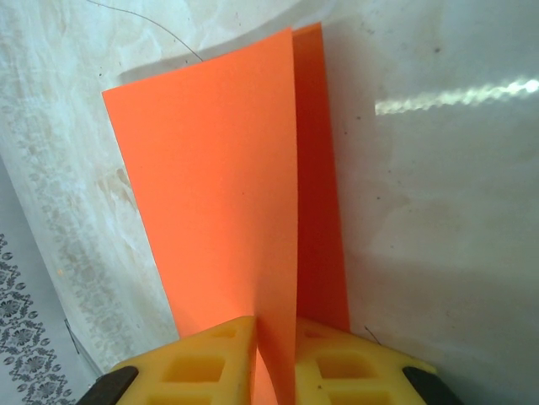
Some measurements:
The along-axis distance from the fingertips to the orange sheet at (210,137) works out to 2.4 centimetres.
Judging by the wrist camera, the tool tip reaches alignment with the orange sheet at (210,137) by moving up.
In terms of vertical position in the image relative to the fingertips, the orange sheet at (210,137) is further up.
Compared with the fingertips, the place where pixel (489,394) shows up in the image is lower.
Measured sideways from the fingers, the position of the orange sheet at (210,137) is 1.7 centimetres to the left.
